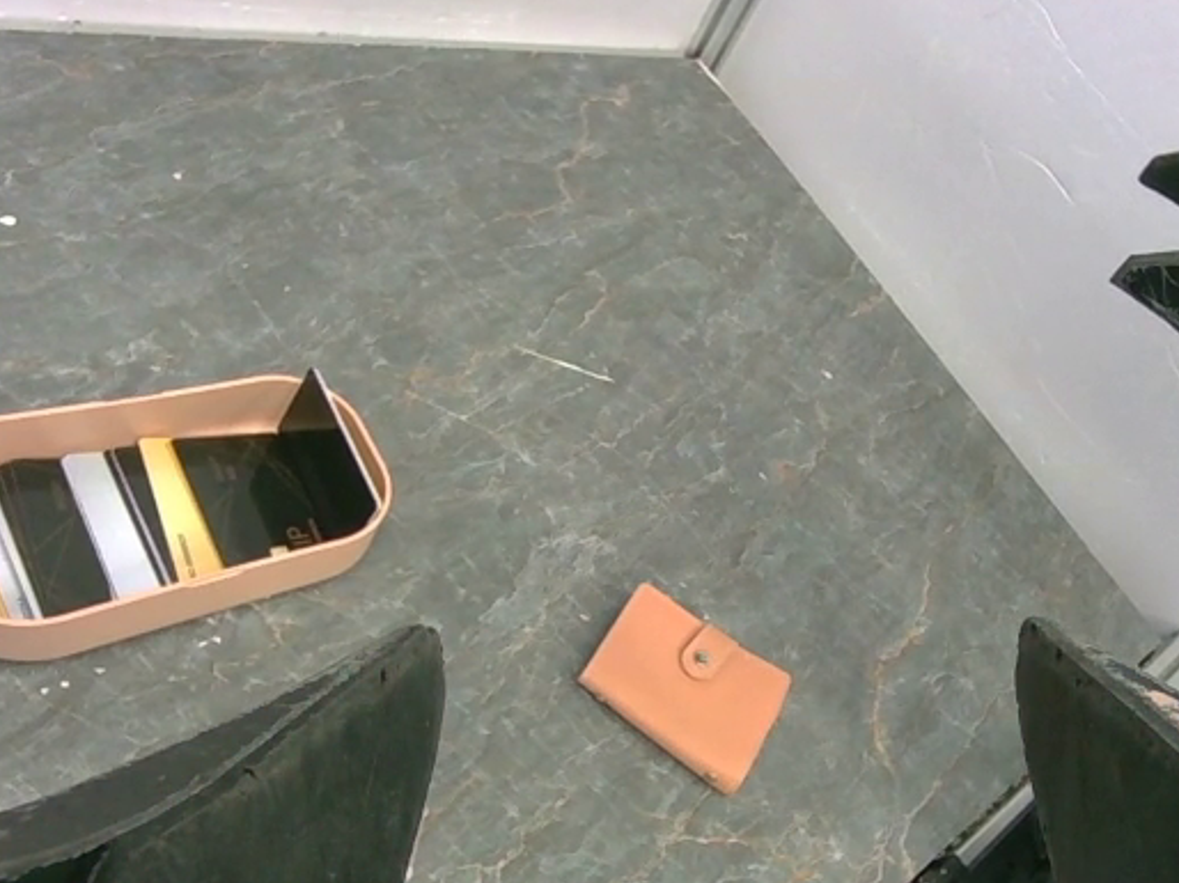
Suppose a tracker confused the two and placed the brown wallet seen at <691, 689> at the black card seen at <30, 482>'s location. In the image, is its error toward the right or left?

left

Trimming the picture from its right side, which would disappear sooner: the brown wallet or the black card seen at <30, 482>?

the brown wallet

